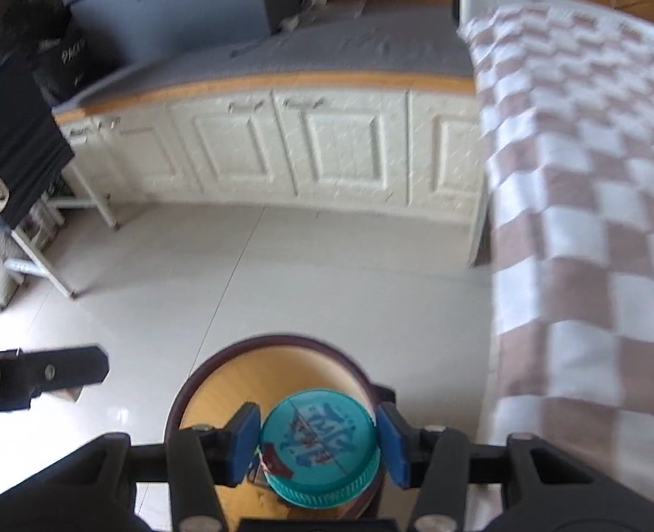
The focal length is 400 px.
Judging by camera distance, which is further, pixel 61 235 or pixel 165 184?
pixel 61 235

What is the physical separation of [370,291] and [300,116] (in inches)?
19.85

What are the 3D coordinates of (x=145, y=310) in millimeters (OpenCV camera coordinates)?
(-565, 128, 1155)

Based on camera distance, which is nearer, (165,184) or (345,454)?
(345,454)

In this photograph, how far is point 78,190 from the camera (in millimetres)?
1439

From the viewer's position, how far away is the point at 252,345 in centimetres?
45.4

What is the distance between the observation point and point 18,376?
111mm

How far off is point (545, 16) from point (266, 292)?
0.95 metres

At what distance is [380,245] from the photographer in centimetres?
117.0

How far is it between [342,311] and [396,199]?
377 mm

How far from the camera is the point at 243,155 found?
1176 millimetres

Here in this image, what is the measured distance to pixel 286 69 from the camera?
0.88m

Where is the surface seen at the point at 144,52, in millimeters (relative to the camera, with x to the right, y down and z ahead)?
(-604, -742, 1121)

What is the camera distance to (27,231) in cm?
139.8

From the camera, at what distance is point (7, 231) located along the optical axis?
3.108 feet

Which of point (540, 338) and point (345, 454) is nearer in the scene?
point (345, 454)

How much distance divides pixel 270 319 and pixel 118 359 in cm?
48.7

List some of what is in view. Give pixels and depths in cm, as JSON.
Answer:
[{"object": "black box", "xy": [67, 59], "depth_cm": 102.9}, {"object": "bin", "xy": [183, 401], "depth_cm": 42.3}, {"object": "teal lid", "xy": [319, 437], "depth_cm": 12.1}]
